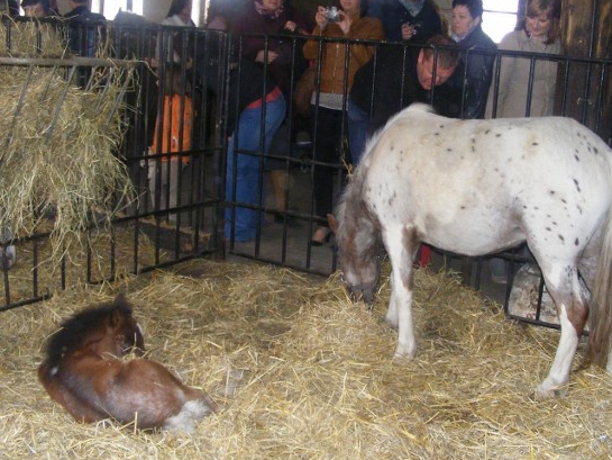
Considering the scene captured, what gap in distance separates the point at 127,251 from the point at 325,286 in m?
1.76

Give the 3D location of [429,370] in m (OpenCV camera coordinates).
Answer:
(0.66, 0.75, 4.06)

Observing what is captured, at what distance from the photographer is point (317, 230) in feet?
21.8

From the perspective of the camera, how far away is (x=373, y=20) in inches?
242

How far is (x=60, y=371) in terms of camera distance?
341 cm

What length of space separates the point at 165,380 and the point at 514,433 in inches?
62.1

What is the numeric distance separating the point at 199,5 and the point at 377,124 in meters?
12.0

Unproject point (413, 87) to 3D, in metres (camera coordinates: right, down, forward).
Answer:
(0.75, -1.00, 5.26)

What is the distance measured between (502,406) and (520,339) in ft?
3.09

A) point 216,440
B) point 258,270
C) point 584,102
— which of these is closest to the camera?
point 216,440

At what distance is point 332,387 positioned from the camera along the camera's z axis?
375cm

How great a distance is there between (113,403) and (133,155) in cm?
225

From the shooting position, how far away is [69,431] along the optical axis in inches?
129

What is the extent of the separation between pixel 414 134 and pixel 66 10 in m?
16.0

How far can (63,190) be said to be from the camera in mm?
4078

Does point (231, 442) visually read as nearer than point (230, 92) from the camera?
Yes

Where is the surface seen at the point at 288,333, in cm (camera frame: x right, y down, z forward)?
(-11, 61, 449)

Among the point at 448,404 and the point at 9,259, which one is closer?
the point at 448,404

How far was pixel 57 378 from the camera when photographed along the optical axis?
3409mm

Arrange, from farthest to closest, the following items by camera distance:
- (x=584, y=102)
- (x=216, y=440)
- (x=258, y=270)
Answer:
(x=258, y=270) → (x=584, y=102) → (x=216, y=440)

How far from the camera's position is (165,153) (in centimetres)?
542

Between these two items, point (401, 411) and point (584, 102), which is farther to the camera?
point (584, 102)

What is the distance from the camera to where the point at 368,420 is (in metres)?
3.45
